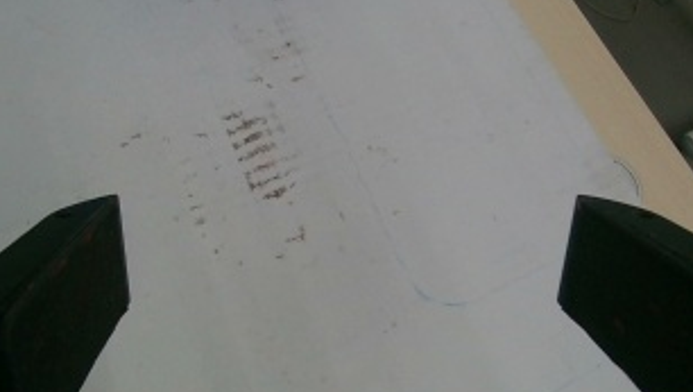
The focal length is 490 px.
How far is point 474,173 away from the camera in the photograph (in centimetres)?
38.2

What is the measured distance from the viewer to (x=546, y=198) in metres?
0.390

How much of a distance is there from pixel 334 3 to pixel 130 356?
12.16 inches

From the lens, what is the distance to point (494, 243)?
366mm

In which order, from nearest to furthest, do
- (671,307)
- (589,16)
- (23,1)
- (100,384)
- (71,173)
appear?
(671,307) < (100,384) < (71,173) < (23,1) < (589,16)

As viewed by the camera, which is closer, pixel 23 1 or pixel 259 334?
pixel 259 334

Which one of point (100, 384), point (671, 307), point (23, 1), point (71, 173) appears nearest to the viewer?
point (671, 307)

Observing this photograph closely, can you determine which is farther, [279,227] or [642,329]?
[279,227]

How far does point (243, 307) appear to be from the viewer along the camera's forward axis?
30.8 centimetres

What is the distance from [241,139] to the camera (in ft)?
1.137

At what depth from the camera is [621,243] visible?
8.6 centimetres

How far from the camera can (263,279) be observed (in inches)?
12.48

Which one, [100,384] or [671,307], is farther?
[100,384]

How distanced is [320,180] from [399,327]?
0.113 meters

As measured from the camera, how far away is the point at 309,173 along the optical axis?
35.0 centimetres

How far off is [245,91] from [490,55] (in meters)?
0.210

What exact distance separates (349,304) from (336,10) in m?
0.239

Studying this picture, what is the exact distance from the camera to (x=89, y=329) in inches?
3.07

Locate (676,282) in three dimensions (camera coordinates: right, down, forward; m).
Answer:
(0.047, 0.012, 0.076)

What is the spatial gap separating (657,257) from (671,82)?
1648mm

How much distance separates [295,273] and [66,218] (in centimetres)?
24.8

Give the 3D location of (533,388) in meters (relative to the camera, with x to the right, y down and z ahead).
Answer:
(0.120, 0.125, 0.335)

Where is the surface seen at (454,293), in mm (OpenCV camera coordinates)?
(72, 66, 345)
